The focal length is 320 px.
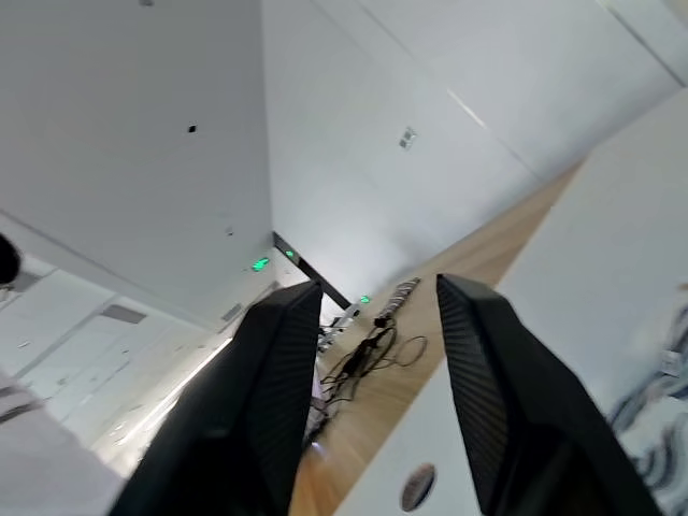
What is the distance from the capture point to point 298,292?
0.284 ft

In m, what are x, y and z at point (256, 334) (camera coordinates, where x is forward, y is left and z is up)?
(0.067, 0.021, -0.013)

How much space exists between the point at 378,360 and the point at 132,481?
36.65 inches

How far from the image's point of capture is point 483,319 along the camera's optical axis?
70 millimetres

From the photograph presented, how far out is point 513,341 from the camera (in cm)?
6.6

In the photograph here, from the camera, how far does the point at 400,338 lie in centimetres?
95.5

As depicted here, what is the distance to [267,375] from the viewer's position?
0.062 meters

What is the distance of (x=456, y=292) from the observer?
0.080 metres

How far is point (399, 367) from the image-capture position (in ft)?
2.518

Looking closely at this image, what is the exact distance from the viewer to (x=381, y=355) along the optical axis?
0.966 meters

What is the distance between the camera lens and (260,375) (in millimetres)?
60

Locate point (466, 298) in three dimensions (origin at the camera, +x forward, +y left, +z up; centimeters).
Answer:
(7.6, -2.6, -0.6)

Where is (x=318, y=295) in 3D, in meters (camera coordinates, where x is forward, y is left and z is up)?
(0.099, 0.011, -0.006)
